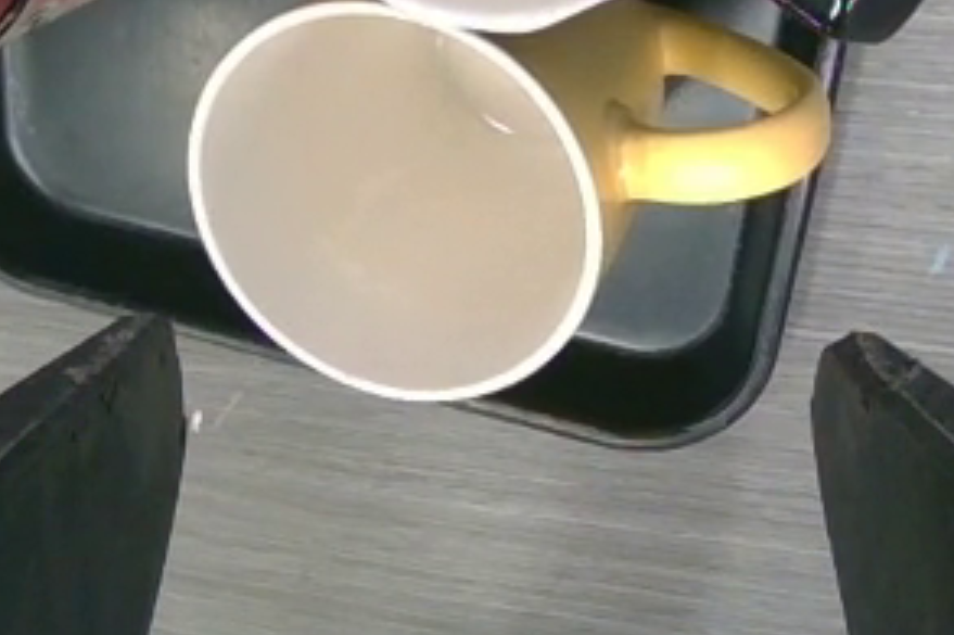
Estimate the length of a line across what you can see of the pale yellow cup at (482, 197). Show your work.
Physical size ≈ 10.3 cm
Endpoints: (193, 194), (740, 201)
Apparent size = sqrt((740 - 193)^2 + (201 - 194)^2) = 547 px
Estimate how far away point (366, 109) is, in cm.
30.4
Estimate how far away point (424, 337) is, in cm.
28.1
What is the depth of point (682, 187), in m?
0.25
